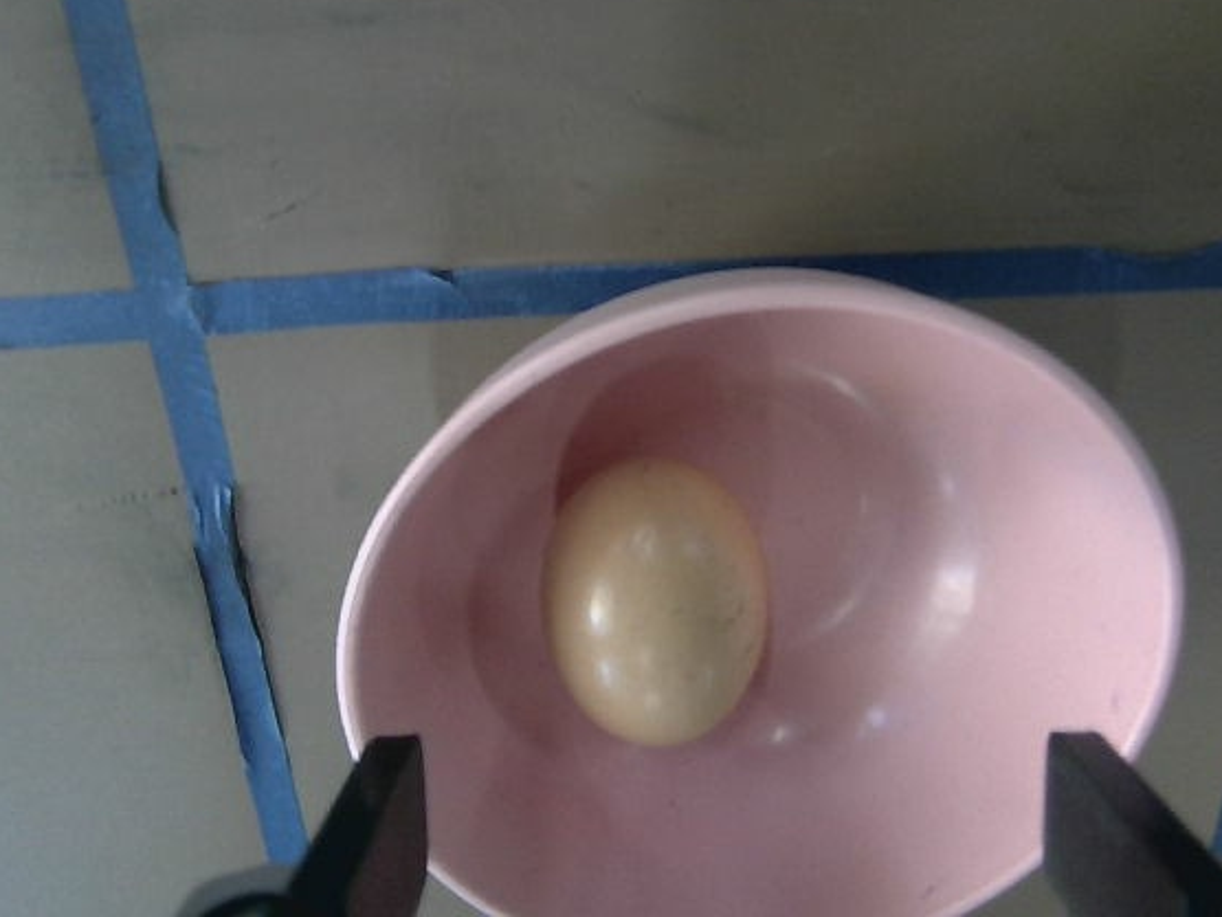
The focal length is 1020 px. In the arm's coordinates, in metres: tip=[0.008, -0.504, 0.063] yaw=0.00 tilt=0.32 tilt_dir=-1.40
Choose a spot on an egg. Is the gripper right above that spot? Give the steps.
Egg: pixel (656, 570)
Going straight down, the gripper lands at: (711, 661)
Error right in the picture ≈ -0.009 m
Error up in the picture ≈ 0.016 m
Picture right, in the arm's axes = (cos(yaw), sin(yaw)) = (cos(0.00), sin(0.00)) = (1.000, 0.000)
Picture up, in the arm's axes = (-sin(yaw), cos(yaw)) = (0.000, 1.000)
Move = error right · picture right + error up · picture up = -0.009 · (1.000, 0.000) + 0.016 · (0.000, 1.000) = (-0.009, 0.016) m
New position = tip + move = (0.008, -0.504) + (-0.009, 0.016) = (-0.001, -0.488) m
Distance to move = √((-0.009)² + 0.016²) = 0.018 m
Lined up (within 0.02 m)? 0.018 < 0.02, so yes
